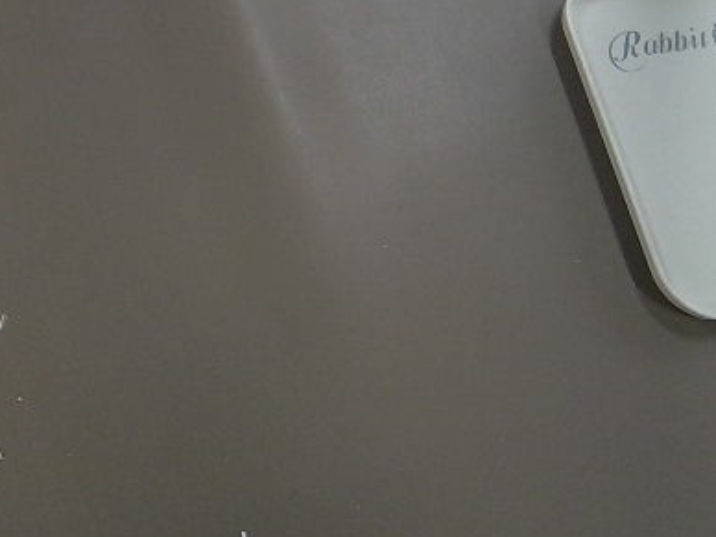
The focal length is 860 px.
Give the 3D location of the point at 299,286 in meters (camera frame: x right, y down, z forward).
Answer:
(-0.030, 0.009, 0.437)

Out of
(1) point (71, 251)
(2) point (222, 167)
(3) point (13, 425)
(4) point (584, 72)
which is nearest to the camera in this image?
(3) point (13, 425)

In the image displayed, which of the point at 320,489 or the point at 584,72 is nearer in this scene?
the point at 320,489

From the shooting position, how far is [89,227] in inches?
16.56

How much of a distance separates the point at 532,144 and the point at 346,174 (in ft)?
0.374

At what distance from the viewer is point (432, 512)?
1.381 feet

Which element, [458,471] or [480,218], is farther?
[480,218]

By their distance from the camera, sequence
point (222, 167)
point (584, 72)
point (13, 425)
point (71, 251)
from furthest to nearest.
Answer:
point (584, 72) → point (222, 167) → point (71, 251) → point (13, 425)

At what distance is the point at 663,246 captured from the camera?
0.492m

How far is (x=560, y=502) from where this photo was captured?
17.20 inches

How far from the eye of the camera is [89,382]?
1.314ft

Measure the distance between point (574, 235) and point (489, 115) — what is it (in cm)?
8.4

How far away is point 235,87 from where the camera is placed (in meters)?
0.461

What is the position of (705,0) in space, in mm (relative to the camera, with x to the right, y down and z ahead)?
(226, -174, 554)

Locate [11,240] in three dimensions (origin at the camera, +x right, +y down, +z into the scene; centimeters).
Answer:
(-16.6, -1.3, 41.0)

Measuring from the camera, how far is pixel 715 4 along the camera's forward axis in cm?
55.5

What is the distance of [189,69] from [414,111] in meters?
0.127

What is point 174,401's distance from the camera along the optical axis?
1.336 feet

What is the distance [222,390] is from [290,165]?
0.408 ft

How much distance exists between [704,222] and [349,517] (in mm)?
268

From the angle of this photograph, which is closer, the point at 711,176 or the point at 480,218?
the point at 480,218

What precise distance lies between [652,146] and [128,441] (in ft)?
1.110

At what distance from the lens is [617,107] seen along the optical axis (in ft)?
1.684
